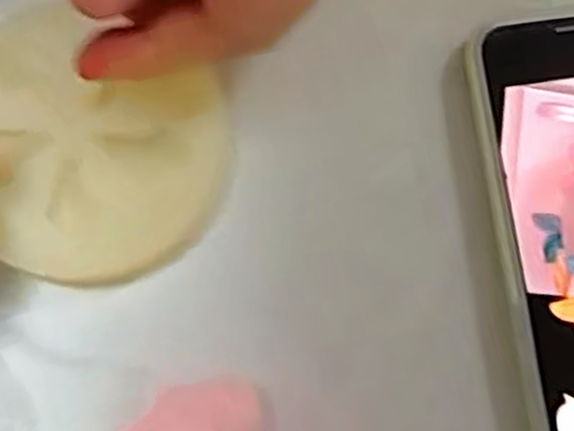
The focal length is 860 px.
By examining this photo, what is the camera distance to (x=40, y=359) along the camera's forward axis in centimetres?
25.9

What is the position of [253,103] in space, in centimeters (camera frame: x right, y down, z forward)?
(-1.0, -3.4, 26.3)

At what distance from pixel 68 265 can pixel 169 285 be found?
0.096 ft

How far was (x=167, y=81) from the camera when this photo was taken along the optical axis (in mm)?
254

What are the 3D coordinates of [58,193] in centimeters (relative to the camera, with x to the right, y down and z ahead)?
(-6.5, -0.6, 25.3)

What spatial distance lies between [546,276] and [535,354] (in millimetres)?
22

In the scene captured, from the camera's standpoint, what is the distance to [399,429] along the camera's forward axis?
251 mm

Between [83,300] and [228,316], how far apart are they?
4.2cm

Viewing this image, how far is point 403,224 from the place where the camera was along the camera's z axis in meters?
0.256

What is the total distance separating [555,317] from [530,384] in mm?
20

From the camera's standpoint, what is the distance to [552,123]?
248mm

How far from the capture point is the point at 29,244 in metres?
0.252

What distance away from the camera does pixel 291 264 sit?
10.16 inches

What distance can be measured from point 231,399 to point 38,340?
2.44 inches

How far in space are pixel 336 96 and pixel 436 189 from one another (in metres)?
0.042

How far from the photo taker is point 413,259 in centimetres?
25.4

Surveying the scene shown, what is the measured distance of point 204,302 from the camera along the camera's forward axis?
0.851ft

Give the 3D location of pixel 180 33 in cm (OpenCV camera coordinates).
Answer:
(-2.6, -4.6, 21.7)
